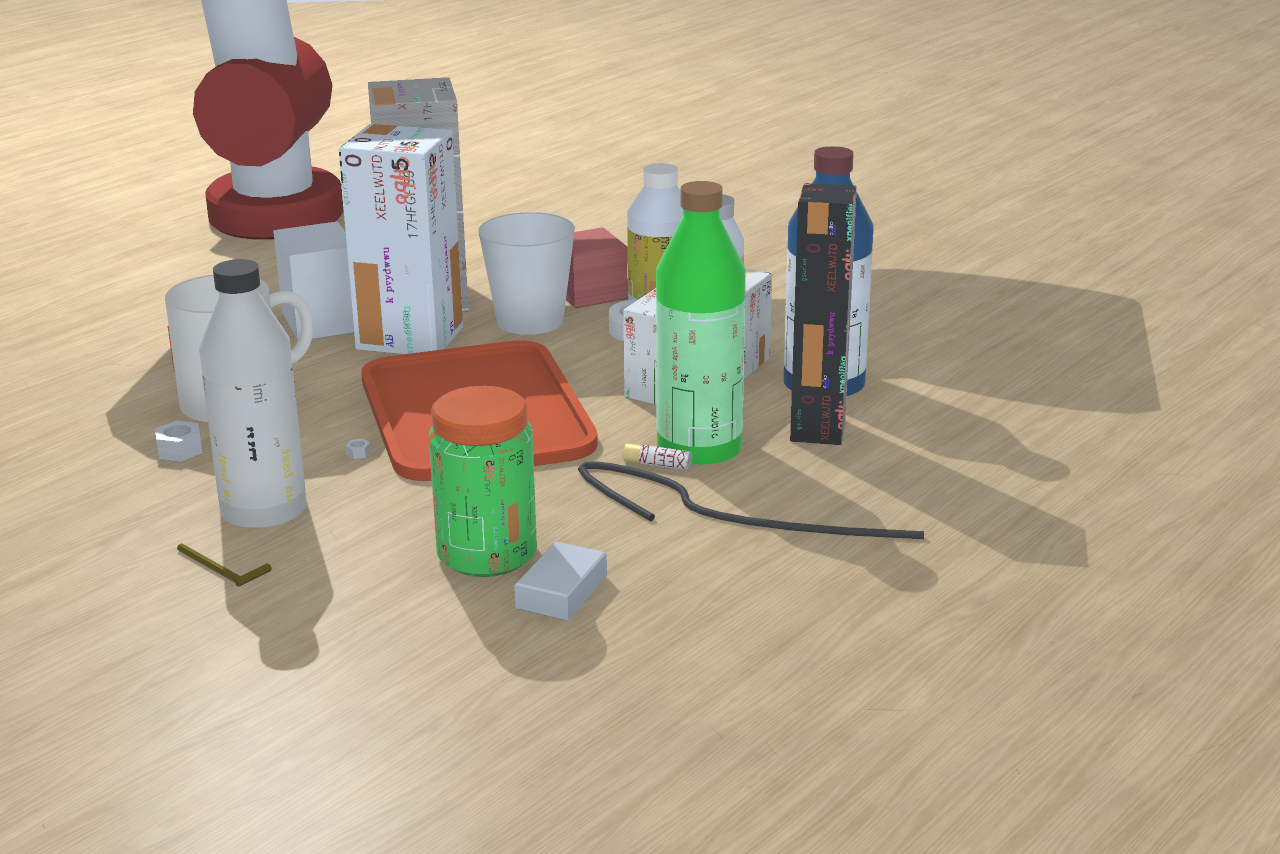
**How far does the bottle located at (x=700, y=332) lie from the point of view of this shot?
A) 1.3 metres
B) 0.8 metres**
A) 1.3 metres

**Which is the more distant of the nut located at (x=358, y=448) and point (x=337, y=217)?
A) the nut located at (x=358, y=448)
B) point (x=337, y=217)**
B) point (x=337, y=217)

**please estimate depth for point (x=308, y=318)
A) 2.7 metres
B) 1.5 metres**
B) 1.5 metres

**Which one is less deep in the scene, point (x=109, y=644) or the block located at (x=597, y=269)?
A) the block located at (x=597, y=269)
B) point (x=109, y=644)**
B) point (x=109, y=644)

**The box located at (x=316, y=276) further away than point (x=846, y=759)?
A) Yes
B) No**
A) Yes

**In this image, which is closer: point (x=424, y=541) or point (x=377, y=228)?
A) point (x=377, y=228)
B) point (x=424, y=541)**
B) point (x=424, y=541)

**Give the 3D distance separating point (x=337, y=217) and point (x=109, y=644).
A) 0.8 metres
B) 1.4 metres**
A) 0.8 metres

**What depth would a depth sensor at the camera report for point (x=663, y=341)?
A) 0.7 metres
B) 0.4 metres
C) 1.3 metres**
C) 1.3 metres

